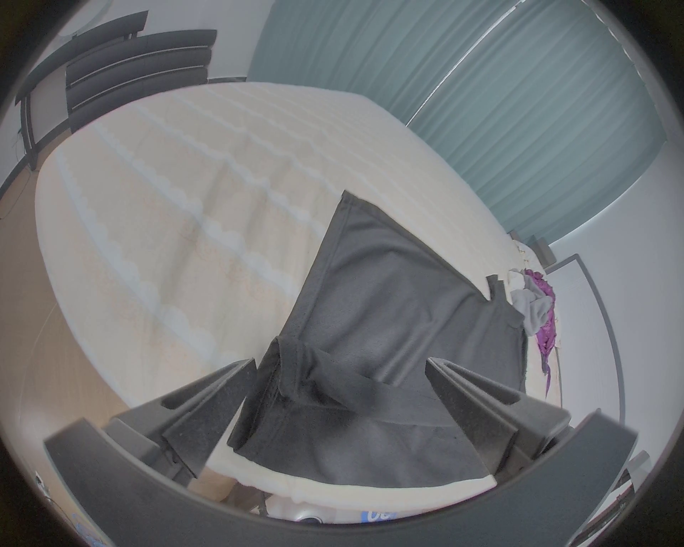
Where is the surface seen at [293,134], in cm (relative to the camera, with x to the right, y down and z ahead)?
(-8.5, -24.0, 26.9)

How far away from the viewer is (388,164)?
0.391 metres

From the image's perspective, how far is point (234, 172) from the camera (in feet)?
0.572

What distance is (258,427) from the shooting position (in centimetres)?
9.4

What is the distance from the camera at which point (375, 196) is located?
0.947ft

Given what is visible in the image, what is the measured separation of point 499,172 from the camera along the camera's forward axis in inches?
42.48

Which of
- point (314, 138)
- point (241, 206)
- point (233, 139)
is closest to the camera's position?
point (241, 206)

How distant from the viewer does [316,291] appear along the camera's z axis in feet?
0.524

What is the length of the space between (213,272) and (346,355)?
0.126 meters

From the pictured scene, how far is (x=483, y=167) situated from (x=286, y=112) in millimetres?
1577

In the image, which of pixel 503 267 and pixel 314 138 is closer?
pixel 314 138

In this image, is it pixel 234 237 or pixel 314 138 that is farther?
pixel 314 138

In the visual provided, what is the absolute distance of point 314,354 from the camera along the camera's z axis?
0.135 meters

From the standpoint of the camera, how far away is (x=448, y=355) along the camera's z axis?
8.08 inches

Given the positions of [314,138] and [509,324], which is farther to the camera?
[509,324]

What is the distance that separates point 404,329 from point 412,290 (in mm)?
54

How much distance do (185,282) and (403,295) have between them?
21.2cm

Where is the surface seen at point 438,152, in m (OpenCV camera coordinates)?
(0.773, -0.970, 1.217)

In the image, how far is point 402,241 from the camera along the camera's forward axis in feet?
0.831

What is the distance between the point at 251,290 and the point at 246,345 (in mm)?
43

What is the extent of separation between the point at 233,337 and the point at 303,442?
9.1 cm

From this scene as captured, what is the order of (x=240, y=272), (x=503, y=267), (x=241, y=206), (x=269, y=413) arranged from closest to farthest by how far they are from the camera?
(x=269, y=413) → (x=240, y=272) → (x=241, y=206) → (x=503, y=267)

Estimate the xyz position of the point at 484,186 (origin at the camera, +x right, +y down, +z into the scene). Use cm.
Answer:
(119.3, -72.9, 121.8)
